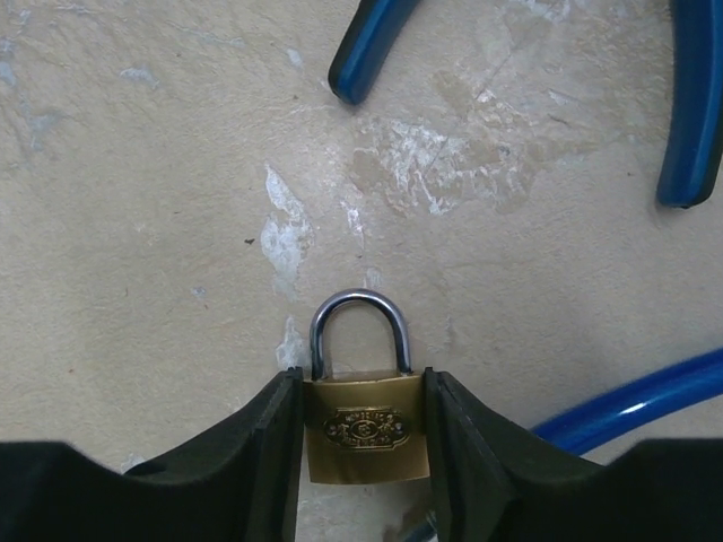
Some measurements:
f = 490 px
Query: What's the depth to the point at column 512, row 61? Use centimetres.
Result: Approx. 15.1 centimetres.
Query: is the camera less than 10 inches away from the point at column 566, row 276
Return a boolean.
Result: True
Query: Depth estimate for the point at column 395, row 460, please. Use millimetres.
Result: Approx. 139 millimetres.
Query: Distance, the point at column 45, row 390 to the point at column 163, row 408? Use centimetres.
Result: Approx. 4.1 centimetres.
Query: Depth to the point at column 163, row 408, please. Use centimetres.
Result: Approx. 16.2 centimetres.
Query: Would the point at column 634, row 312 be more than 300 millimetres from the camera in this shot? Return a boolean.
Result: False
